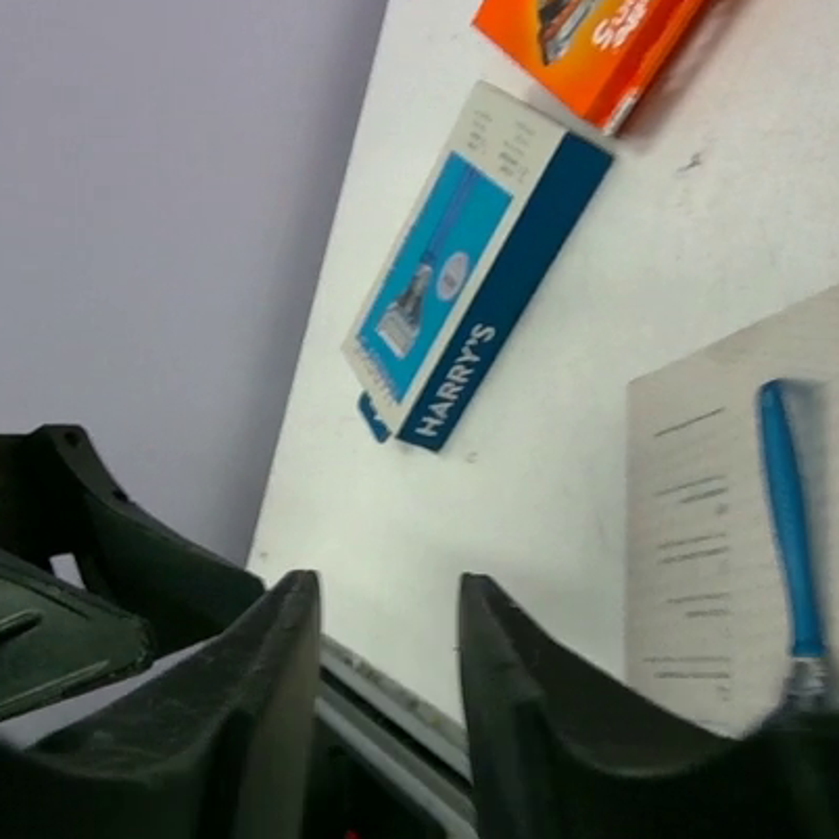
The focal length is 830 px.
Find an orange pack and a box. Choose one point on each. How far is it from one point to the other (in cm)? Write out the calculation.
Orange pack: at (595, 38), depth: about 41.0 cm
Box: at (512, 180), depth: about 42.8 cm
Offset across the image: about 7.7 cm
Depth offset = 42.8 - 41.0 = 1.8 cm
Total distance = sqrt(offset across the image^2 + depth offset^2) = sqrt(7.7^2 + 1.8^2) = 7.9 cm
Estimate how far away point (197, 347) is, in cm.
71.5
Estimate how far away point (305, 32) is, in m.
0.727
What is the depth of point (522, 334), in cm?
44.9
